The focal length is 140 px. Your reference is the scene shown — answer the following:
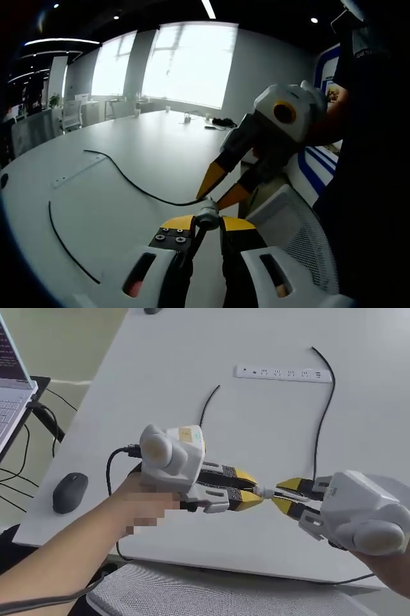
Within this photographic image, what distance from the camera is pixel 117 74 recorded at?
265.4cm

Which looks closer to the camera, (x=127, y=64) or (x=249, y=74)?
(x=249, y=74)

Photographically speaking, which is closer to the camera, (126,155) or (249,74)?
(126,155)

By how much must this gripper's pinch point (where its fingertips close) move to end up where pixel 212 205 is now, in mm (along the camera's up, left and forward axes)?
(10, -2, 11)

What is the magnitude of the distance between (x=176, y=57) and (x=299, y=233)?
3.134 m

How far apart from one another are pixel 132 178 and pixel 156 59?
3088mm

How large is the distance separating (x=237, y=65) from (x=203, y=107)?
104.1cm

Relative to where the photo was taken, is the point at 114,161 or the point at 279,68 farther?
the point at 279,68

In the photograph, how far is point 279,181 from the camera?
222.2cm

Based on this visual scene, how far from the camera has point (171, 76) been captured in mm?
2433

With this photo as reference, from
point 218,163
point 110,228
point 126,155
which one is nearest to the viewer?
point 218,163

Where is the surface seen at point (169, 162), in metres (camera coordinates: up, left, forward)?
(-0.030, 0.165, 0.577)

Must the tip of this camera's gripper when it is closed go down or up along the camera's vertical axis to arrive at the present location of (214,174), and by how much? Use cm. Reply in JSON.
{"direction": "up", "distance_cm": 3.6}

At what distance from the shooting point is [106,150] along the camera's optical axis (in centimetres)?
53.9

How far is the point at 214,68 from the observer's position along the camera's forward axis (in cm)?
217.3

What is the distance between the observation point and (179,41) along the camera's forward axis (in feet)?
6.848

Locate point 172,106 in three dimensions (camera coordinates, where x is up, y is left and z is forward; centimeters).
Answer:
(101.7, 71.4, 260.2)

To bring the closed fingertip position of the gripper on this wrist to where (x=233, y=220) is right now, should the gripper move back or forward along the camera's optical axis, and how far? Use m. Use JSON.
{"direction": "back", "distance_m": 0.018}

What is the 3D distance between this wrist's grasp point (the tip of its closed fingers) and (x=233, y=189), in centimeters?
4.8

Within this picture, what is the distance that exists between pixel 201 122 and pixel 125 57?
126.80 inches

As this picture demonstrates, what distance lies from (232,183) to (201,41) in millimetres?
2806

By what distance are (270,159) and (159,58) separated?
3.276 meters

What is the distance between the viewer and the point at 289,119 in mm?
123

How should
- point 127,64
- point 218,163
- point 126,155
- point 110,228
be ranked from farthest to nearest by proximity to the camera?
1. point 127,64
2. point 126,155
3. point 110,228
4. point 218,163

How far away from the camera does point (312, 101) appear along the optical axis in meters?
0.111

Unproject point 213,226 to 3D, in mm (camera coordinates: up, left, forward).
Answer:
(-60, -5, 105)

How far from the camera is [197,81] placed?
7.705 feet
